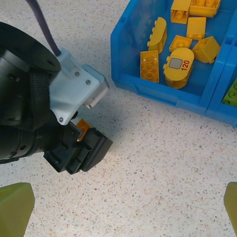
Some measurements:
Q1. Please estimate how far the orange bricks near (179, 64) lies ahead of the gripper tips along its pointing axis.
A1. 25.4 cm forward.

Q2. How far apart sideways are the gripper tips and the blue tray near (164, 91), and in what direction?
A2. 5.5 cm to the right.

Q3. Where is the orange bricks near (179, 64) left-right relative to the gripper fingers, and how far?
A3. Roughly 8.5 cm to the right.

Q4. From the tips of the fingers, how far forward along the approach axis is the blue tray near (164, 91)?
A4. Around 20.6 cm to go.

